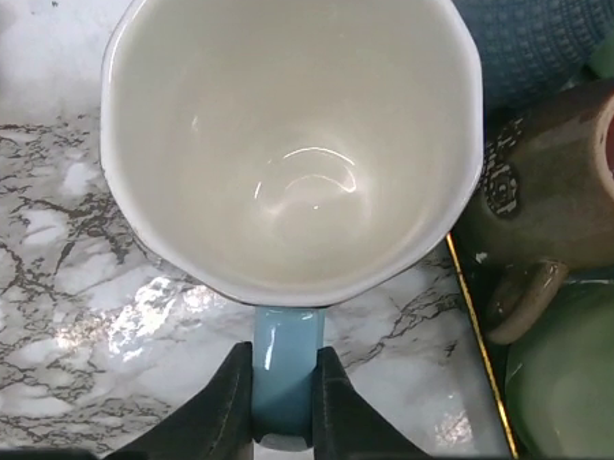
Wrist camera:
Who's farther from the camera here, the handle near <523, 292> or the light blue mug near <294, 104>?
handle
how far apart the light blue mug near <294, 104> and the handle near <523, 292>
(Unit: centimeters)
10.8
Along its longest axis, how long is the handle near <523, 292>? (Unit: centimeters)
3.6
